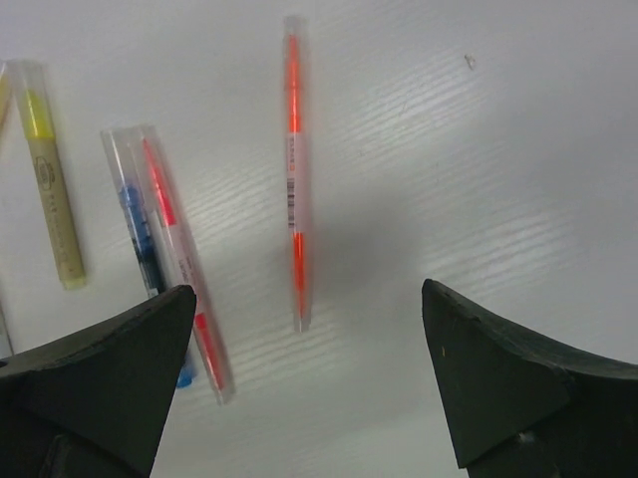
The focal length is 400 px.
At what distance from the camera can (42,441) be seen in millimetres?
68

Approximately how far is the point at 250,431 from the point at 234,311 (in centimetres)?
7.1

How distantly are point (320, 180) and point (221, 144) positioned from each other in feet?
0.175

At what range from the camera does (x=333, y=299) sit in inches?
8.12

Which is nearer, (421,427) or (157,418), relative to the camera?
(157,418)

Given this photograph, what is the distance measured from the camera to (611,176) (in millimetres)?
188

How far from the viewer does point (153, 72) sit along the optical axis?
19.6cm

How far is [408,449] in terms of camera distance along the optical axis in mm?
216

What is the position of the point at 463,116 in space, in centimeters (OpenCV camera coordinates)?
(6.8, -6.1, 18.9)

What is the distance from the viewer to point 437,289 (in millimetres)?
132

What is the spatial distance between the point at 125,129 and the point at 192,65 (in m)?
0.048

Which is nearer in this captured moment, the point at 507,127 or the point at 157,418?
the point at 157,418

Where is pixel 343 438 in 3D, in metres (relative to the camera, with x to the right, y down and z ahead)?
(0.012, 0.110, 0.218)

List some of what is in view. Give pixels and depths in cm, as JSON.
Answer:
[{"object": "orange pen", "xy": [295, 169], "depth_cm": 19.8}, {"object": "blue pen", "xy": [135, 219], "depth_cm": 20.3}, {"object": "red pen", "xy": [179, 264], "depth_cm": 20.4}, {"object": "yellow pen", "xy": [50, 189], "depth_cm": 20.3}]

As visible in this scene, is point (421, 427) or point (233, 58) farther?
point (421, 427)

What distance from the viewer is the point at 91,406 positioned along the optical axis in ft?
0.270

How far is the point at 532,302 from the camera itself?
199 mm

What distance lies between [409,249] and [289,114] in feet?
0.296
